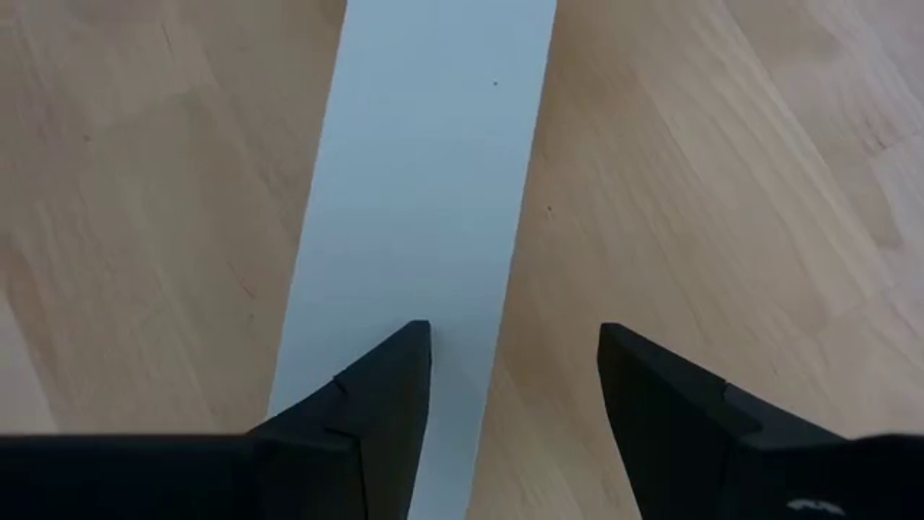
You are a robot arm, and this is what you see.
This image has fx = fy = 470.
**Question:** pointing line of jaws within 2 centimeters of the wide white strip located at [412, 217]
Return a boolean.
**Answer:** False

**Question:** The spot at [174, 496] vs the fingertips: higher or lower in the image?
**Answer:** Lower

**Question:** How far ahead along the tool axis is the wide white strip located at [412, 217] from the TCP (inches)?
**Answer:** 0.5

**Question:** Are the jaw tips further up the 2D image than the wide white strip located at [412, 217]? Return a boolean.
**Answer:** False

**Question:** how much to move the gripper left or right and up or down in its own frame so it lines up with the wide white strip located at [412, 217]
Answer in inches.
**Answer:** 0.9 left, 1.0 up

